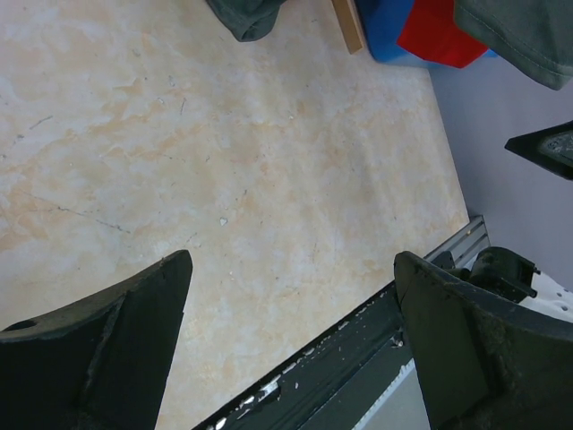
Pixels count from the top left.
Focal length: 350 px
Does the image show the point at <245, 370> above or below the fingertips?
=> below
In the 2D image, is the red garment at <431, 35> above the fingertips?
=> yes
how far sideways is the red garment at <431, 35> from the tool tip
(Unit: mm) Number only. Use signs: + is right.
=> +125
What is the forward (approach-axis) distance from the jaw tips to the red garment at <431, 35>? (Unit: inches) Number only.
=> 9.9
